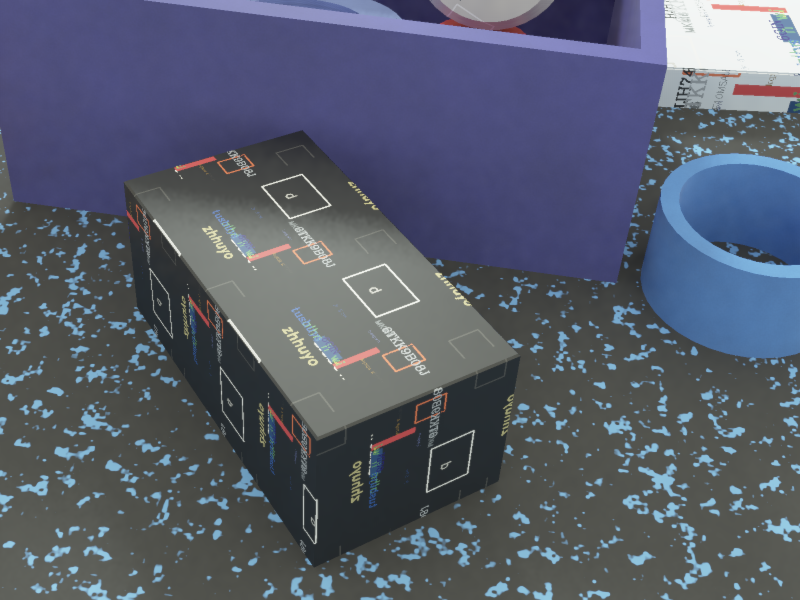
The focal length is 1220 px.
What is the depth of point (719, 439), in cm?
51.5
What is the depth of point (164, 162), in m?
0.578
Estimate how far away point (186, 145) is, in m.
0.570
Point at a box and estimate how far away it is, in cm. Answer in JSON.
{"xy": [319, 341], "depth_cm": 44.1}
